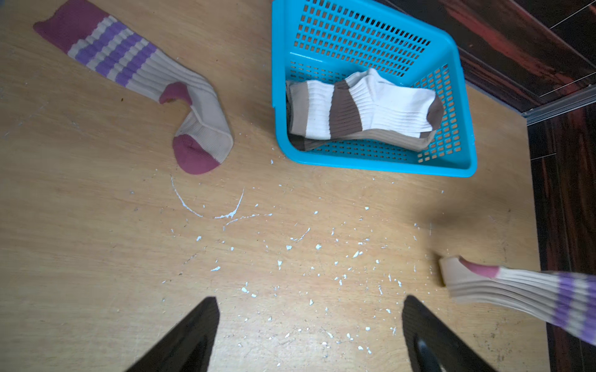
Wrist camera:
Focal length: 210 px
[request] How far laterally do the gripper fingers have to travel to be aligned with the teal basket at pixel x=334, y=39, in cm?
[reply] I'd say 5.6 centimeters right.
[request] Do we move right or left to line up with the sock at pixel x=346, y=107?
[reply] It's right for the sock at pixel x=346, y=107.
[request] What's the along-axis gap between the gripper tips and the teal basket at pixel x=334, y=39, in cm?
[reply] 38.2 centimeters forward.
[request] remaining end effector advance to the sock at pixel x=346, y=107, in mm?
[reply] I'd say 302 millimeters.
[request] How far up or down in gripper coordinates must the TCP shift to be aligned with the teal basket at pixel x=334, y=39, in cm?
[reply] It's 14.0 centimeters up.
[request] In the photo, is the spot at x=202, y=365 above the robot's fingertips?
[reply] No.
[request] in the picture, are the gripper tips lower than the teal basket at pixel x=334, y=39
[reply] Yes.
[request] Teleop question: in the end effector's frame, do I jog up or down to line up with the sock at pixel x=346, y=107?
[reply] The gripper should go up.
